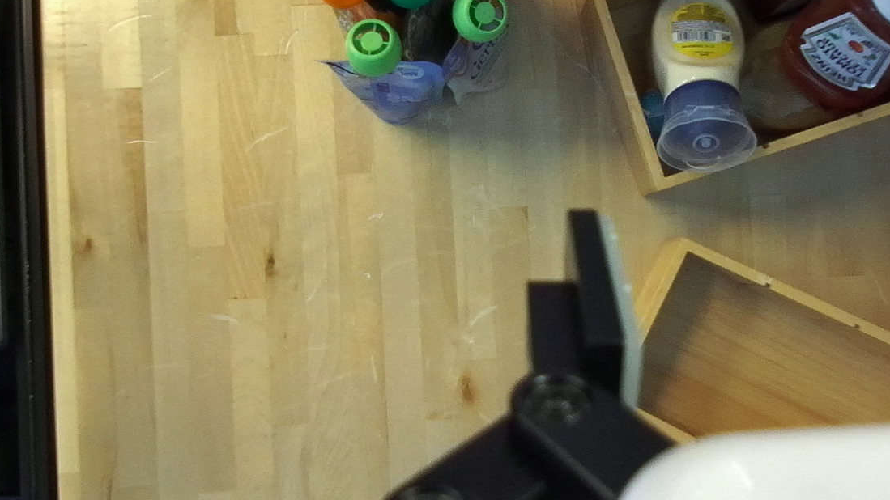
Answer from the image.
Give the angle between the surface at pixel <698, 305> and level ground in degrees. 0
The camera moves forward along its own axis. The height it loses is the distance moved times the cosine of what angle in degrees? 2
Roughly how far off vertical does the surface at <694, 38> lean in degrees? 53
